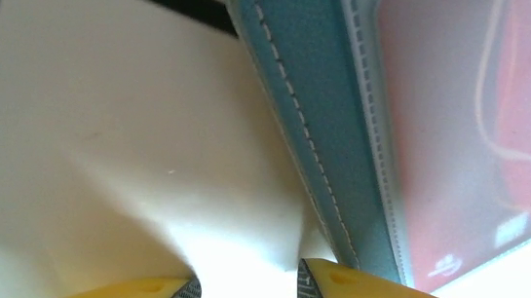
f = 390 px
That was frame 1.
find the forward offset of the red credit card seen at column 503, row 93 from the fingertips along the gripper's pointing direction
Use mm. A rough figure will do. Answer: 7mm
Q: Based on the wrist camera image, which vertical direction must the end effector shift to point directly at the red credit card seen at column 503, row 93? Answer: up
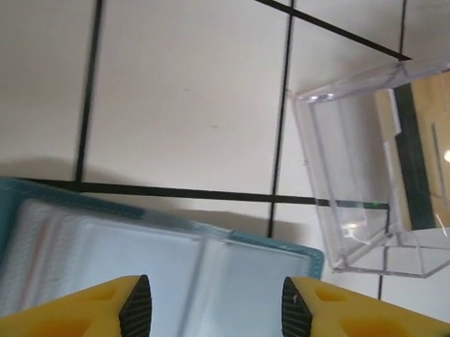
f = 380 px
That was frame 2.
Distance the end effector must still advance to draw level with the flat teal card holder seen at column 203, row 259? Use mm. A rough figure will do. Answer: 67mm
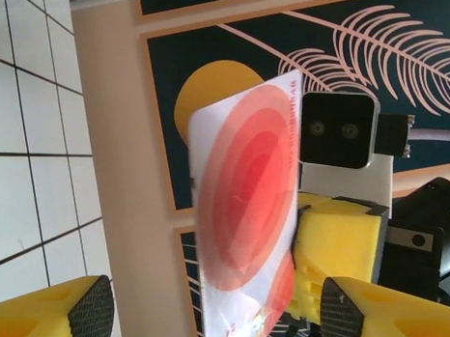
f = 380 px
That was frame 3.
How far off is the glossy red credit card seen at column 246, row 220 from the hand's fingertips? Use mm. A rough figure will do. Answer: 20mm
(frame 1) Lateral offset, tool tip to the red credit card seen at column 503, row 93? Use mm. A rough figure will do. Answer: right: 55mm
